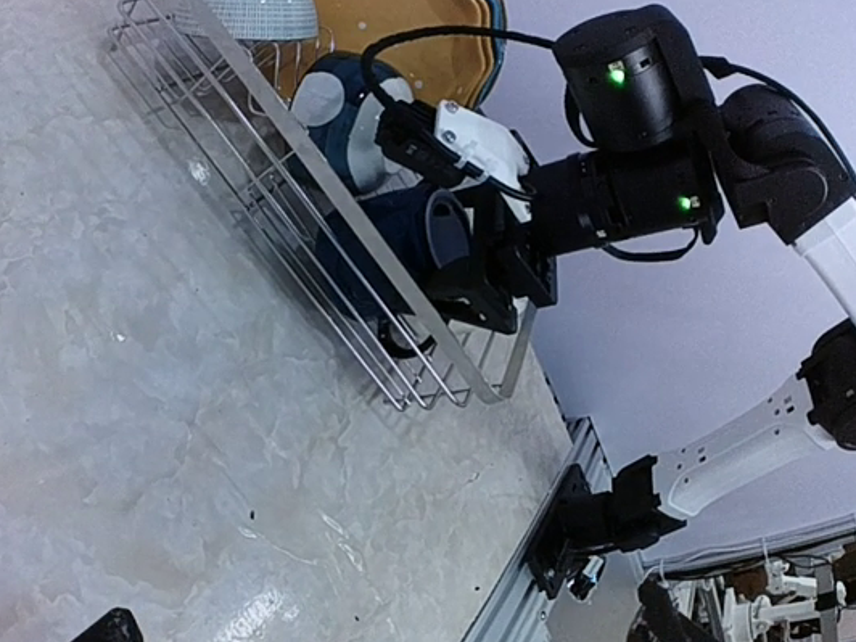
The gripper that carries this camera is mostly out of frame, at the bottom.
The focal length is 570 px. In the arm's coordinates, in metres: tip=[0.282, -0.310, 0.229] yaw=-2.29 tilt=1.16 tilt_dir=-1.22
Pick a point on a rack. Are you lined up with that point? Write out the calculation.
Rack: pixel (203, 86)
Where the gripper would land, going straight down: (53, 612)
Error right in the image ~ 0.020 m
Error up in the image ~ 0.392 m
Image right, in the arm's axes = (cos(yaw), sin(yaw)) = (cos(-2.29), sin(-2.29)) = (-0.659, -0.752)
Image up, in the arm's axes = (-sin(yaw), cos(yaw)) = (0.752, -0.659)
Move = error right * image right + error up * image up = 0.020 * (-0.659, -0.752) + 0.392 * (0.752, -0.659) = (0.282, -0.273) m
New position = tip + move = (0.282, -0.310) + (0.282, -0.273) = (0.564, -0.583) m
Distance to move = sqrt(0.282**2 + (-0.273)**2) = 0.392 m
Lined up (within 0.02 m)? 0.392 >= 0.02, so no
